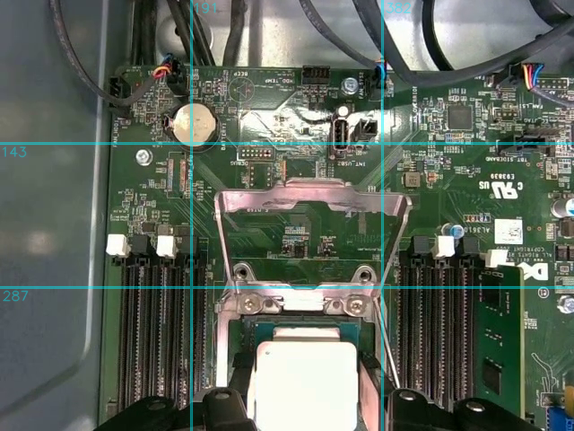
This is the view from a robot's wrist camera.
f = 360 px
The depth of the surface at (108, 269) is 6 in.
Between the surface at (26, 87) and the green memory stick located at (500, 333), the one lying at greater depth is the green memory stick located at (500, 333).
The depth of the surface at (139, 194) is 6 in.
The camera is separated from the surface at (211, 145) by 6 in.
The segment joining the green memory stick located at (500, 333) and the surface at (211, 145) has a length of 6 in.
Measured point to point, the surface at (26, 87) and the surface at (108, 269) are 3 in apart.
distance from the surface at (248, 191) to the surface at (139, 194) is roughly 2 in
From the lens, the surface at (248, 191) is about 6 in away.
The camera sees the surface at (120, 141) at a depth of 6 in.
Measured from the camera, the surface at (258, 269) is 6 in away.
